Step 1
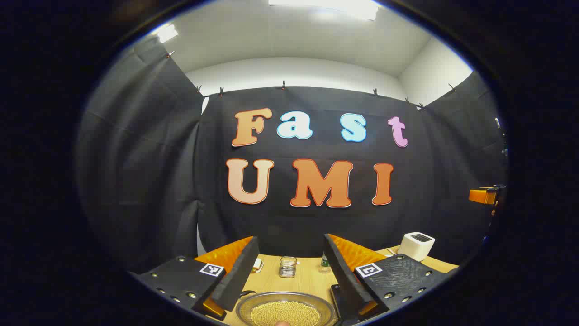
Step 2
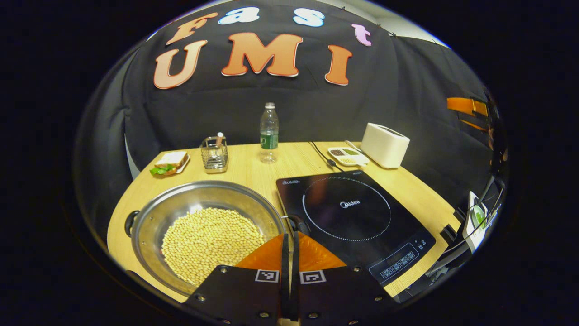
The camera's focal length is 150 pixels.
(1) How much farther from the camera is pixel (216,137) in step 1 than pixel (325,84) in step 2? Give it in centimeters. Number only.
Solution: 31.6
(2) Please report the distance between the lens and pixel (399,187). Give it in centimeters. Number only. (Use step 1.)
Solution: 72.1
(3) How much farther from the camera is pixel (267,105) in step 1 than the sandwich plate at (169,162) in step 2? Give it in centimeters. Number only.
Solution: 54.9
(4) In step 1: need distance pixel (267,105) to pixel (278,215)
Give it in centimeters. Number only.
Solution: 82.9
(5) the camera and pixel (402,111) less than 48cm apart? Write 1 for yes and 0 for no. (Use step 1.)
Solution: 0
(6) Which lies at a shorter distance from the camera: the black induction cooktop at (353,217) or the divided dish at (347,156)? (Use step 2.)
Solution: black induction cooktop
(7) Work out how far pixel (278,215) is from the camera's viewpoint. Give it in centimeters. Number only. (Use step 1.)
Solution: 81.6
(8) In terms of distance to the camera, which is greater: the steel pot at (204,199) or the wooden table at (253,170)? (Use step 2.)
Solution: wooden table
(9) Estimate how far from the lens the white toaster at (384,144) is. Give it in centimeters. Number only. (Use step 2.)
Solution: 45.2
